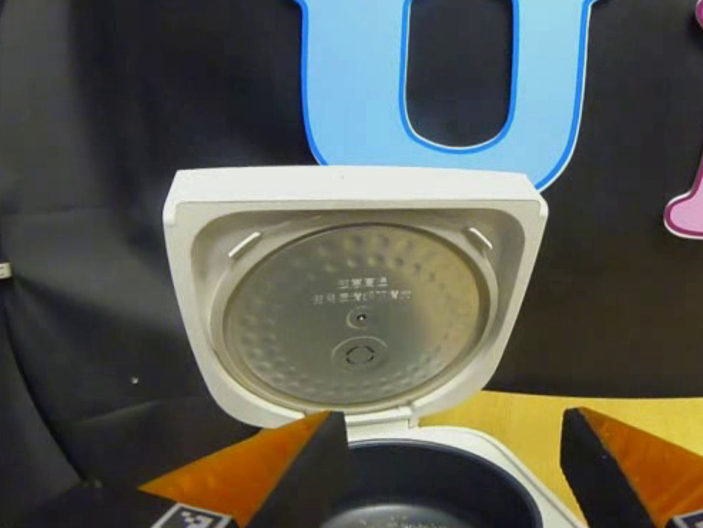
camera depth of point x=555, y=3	327 mm
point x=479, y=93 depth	398 mm
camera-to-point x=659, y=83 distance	328 mm
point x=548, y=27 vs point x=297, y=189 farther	point x=548, y=27
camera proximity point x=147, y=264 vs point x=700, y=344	point x=700, y=344
